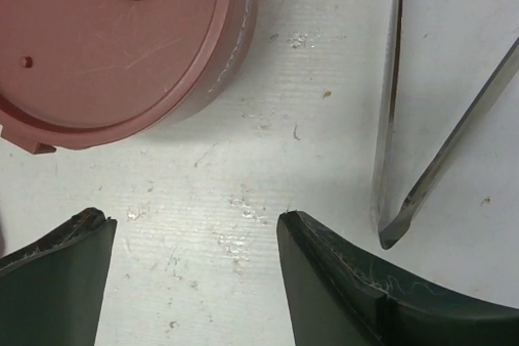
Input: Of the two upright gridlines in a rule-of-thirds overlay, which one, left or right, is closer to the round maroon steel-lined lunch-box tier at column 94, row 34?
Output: left
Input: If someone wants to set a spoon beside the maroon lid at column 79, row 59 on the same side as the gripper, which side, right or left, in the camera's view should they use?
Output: right
